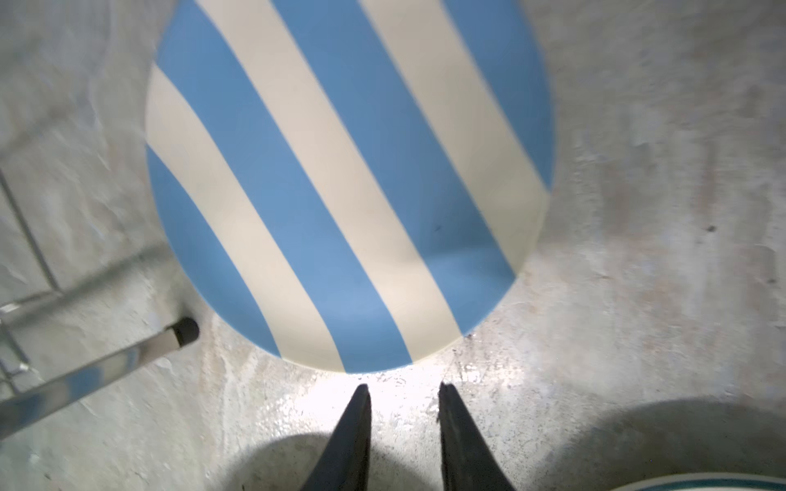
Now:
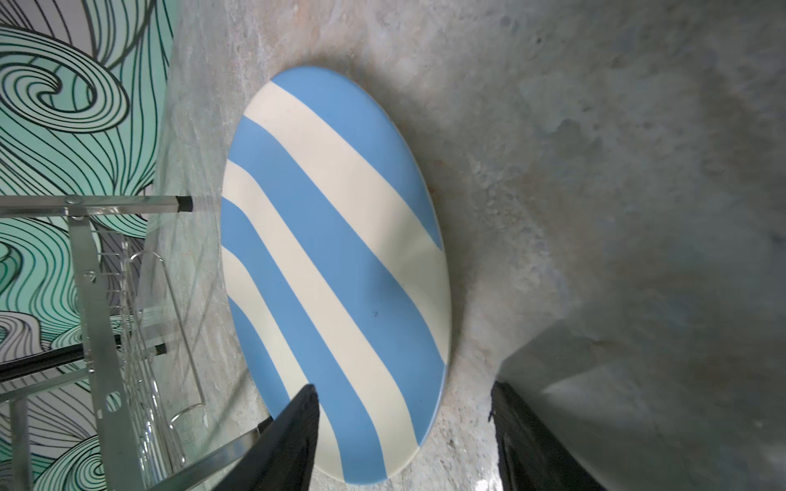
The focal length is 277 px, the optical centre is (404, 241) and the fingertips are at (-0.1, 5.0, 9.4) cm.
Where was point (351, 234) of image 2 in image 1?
[429, 137]
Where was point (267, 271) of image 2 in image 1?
[253, 130]
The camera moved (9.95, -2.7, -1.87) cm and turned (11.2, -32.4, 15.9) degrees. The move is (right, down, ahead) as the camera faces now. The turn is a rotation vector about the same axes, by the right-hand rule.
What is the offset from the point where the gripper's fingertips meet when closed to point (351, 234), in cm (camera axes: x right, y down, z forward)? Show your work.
Match in image 1: (429, 137)
Lens distortion: small
Without the rotation = (429, 137) rotated by (-11.2, 32.4, -15.9) degrees = (577, 154)
Disparity in x = 577 - 351 = 226 px
Pixels from centre = 577 - 404 = 173 px
Depth = (focal length * move right - pixels from centre * move ahead) / disparity = (277 * 9.95 - 173 * (-1.87)) / 226 = (2756.15 - (-323.51)) / 226 = 3079.66 / 226 = 13.6 cm
Right of the camera = (x - centre x) * depth / focal length = (351 - 404) * 13.6 / 277 = -2.6 cm
Down from the camera = (y - centre y) * depth / focal length = (234 - 241) * 13.6 / 277 = -0.3 cm
Offset = (right, down, depth) - fingertips = (-2.6, -0.3, 13.6) - (-0.1, 5.0, 9.4) = (-2.5, -5.3, 4.2) cm
Is that point where the fingertips would close? no
